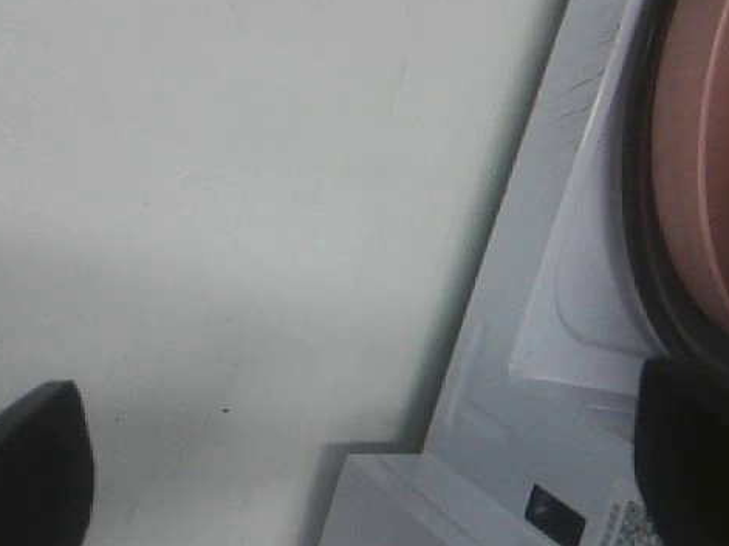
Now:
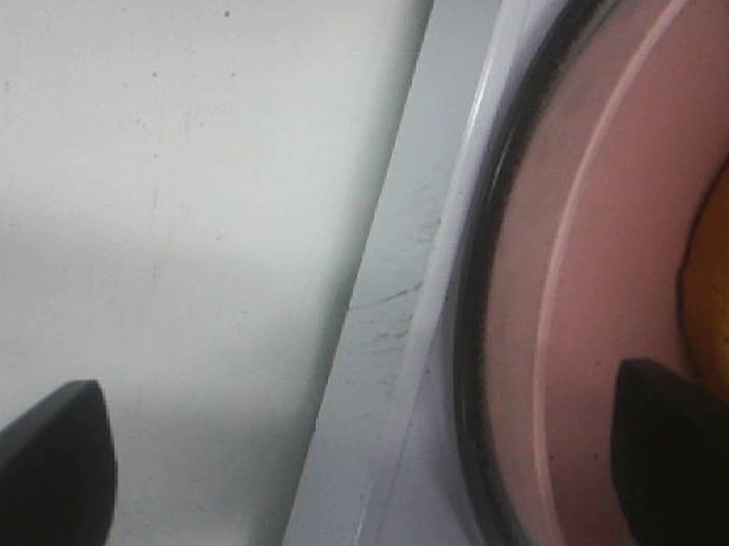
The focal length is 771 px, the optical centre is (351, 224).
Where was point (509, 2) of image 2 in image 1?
out of view
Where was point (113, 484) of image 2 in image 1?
on the gripper
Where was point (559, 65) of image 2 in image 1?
out of view
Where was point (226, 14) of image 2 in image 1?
out of view
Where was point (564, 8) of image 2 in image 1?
out of view
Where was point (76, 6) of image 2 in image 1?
out of view
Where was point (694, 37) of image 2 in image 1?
out of view
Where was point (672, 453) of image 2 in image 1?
on the gripper
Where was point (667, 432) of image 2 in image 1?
on the gripper
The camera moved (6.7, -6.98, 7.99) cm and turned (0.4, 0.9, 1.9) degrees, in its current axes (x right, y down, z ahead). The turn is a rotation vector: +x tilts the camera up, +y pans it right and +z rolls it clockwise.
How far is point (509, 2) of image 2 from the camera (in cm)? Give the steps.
Match in image 1: out of view, so can't triangulate
Depth by eye ≈ 18.6 cm
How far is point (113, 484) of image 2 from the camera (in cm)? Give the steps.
Match in image 1: it moves with the camera, so can't triangulate
Depth by eye ≈ 11.1 cm
